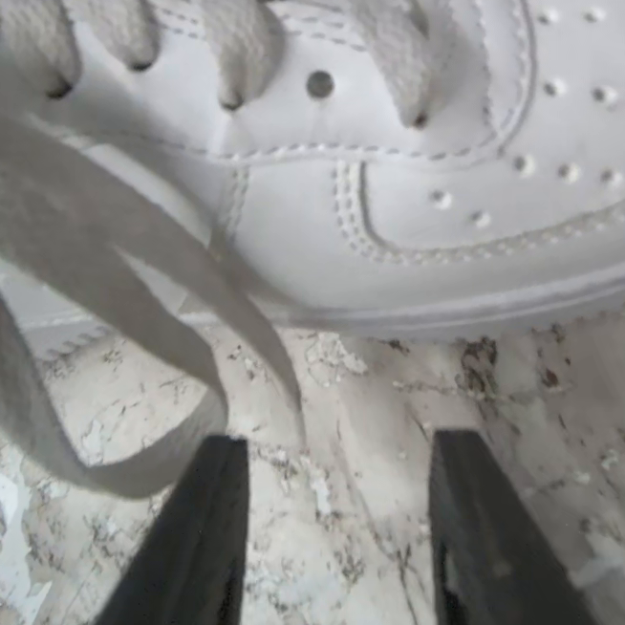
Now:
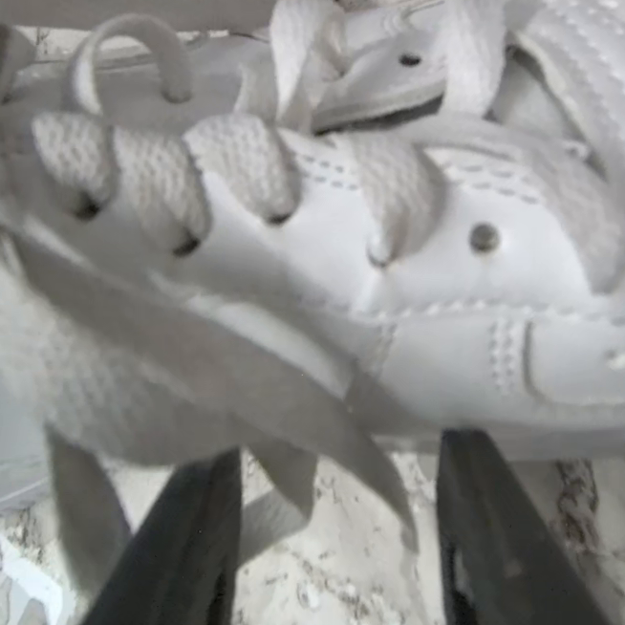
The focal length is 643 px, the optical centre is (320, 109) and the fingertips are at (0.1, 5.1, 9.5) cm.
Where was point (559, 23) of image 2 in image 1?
out of view
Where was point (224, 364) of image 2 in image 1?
[84, 183]
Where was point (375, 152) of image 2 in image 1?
[221, 2]
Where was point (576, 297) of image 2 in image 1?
[398, 136]
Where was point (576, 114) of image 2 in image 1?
out of view
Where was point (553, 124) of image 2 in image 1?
out of view
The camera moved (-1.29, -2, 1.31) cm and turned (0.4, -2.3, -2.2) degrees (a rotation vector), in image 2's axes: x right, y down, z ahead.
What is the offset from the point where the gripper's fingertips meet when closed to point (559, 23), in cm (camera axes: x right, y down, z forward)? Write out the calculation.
Same point in image 1: out of view, so can't triangulate
Depth ≈ 9.9 cm
Right of the camera = (x - centre x) · depth / focal length = (559 - 320) · 9.9 / 643 = 3.7 cm
Down from the camera = (y - centre y) · depth / focal length = (23 - 109) · 9.9 / 643 = -1.3 cm
From the fingertips = (right, down, depth) - fingertips = (3.7, -1.3, 9.9) - (0.1, 5.1, 9.5) = (3.6, -6.4, 0.4) cm
If I closed now, would that point be between the fingertips? no
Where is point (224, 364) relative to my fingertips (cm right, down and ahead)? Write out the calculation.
Same point in image 1: (84, 183)
Lens distortion: small
With the camera's turn undone = (84, 183) rotated by (-0.4, 2.3, 2.2) degrees = (110, 178)
Shift in y = 178 - 364 = -186 px
Pixels from centre = 178 - 109 = 69 px
Depth = (focal length · move down - pixels from centre · move ahead) / shift = (643 · (-2) - 69 · 1.31) / (-186) = (-1286 - 90.39) / (-186) = -1376.39 / (-186) = 7.4 cm
Right of the camera = (x - centre x) · depth / focal length = (224 - 320) · 7.4 / 643 = -1.1 cm
Down from the camera = (y - centre y) · depth / focal length = (364 - 109) · 7.4 / 643 = 2.9 cm
From the fingertips = (right, down, depth) - fingertips = (-1.1, 2.9, 7.4) - (0.1, 5.1, 9.5) = (-1.2, -2.2, -2.1) cm
If I closed now, would that point be between the fingertips? no
